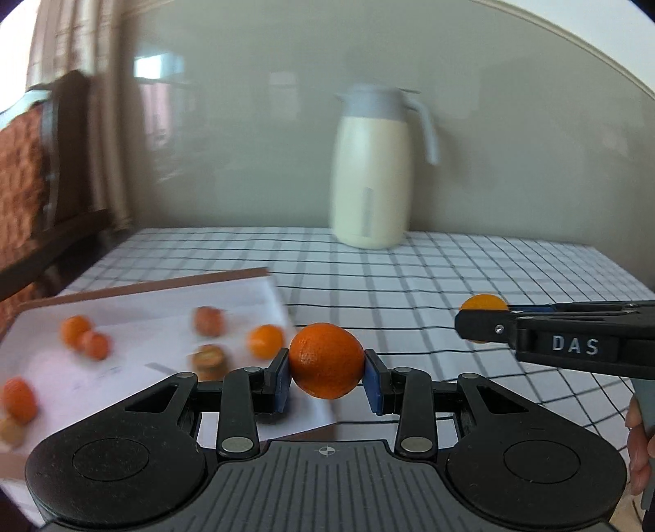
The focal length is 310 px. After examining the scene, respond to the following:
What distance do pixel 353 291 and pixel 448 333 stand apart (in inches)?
5.20

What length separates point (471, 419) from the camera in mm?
70

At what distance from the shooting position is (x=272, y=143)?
55.8cm

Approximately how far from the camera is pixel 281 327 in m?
0.28

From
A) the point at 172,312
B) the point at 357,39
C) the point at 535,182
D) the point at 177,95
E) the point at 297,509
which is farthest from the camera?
the point at 535,182

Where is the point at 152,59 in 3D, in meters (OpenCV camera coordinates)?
(-0.385, -0.491, 0.456)

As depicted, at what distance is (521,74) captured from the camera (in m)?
0.46

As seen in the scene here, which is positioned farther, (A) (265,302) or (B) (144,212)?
(B) (144,212)

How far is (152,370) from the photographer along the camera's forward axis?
24.2 cm

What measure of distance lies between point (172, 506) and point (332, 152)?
0.60m

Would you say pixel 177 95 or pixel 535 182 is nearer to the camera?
pixel 177 95

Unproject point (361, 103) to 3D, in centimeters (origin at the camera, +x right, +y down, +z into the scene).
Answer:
(5.2, -27.7, 41.5)

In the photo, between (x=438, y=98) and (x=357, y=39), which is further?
(x=438, y=98)

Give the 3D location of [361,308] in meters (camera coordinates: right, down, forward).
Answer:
(0.039, 0.030, 0.355)

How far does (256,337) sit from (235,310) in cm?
8.2

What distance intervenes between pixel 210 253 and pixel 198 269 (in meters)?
0.06

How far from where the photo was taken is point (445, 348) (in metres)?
0.29

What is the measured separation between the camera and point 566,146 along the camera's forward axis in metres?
0.52

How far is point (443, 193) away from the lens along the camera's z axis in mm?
594

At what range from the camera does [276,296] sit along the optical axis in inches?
11.47

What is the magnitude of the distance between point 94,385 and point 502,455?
1.009 ft

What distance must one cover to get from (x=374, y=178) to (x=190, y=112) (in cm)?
41.6

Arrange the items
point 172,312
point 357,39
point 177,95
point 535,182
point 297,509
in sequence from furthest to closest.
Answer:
point 535,182
point 177,95
point 357,39
point 172,312
point 297,509
